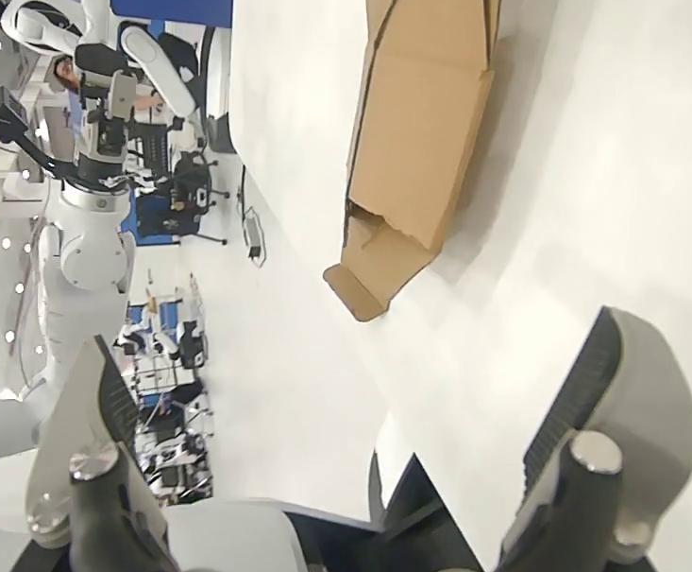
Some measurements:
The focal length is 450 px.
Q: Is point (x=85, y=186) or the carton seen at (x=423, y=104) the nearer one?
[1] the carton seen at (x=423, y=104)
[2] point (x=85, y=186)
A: [1]
